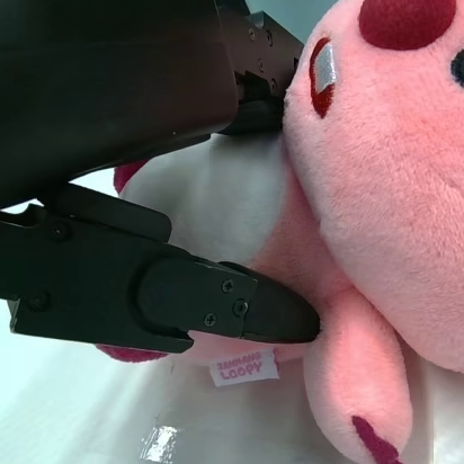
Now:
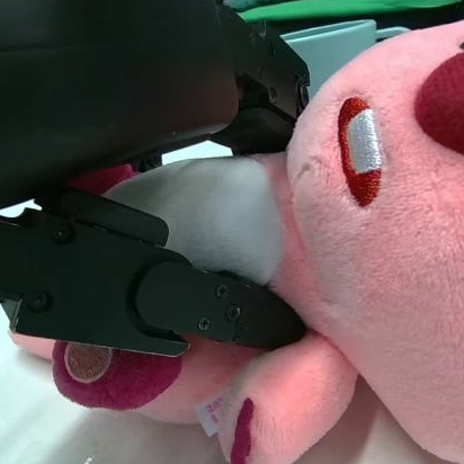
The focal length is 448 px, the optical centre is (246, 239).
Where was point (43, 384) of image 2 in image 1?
[105, 364]
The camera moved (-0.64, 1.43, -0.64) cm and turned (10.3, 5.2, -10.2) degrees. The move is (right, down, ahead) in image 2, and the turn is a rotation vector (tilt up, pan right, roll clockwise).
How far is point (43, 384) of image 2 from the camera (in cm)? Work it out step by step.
Same point in image 1: (105, 364)
Lens distortion: small
With the camera's turn undone = (105, 364) rotated by (-10.3, -5.2, 10.2) degrees = (18, 428)
Parallax in y = 428 − 384 = 44 px
Pixels from centre = 428 − 239 = 189 px
Depth = (focal length × move down − pixels from centre × move ahead) ÷ parallax = (448 × 1.43 − 189 × (-0.64)) ÷ 44 = (640.64 − (-120.96)) ÷ 44 = 761.6 ÷ 44 = 17.3 cm
